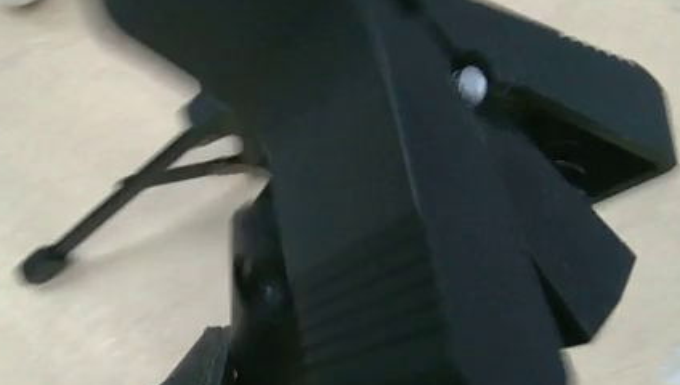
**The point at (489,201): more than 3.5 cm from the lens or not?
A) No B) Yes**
B

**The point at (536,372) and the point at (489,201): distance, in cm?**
1.6 cm

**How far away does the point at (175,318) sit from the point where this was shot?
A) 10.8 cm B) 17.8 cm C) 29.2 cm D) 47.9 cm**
C

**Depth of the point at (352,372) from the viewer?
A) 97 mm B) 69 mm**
B

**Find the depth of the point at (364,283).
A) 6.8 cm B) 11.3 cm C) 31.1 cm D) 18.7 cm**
A

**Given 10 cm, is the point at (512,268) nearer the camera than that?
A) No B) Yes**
B

